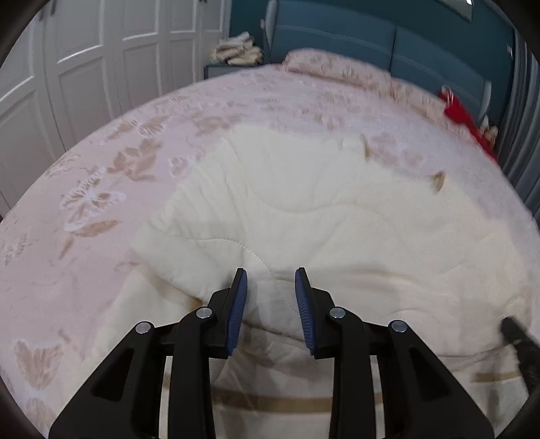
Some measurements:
Operator: So how far away from us is the spot at <272, 172> in this picture?
Robot: Estimated at 0.185 m.
Operator: So how far away from us is the spot at <190, 244> in this picture?
Robot: Estimated at 0.134 m.
Operator: So how far away from us is the spot at <213, 76> in this picture?
Robot: Estimated at 1.370 m.
Operator: So how far away from us is the spot at <180, 153> in this picture?
Robot: Estimated at 0.269 m.
Operator: So how far away from us is the spot at <302, 300> in this picture?
Robot: Estimated at 0.092 m.
Operator: So how far away from us is the spot at <285, 373> in this picture?
Robot: Estimated at 0.102 m.
Operator: Where along the depth axis is the spot at <436, 164>, counting from the camera?
Robot: Maybe 0.376 m.
Operator: Judging from the image, how far is the spot at <285, 373> from the spot at <436, 164>?
Robot: The distance is about 0.538 m.
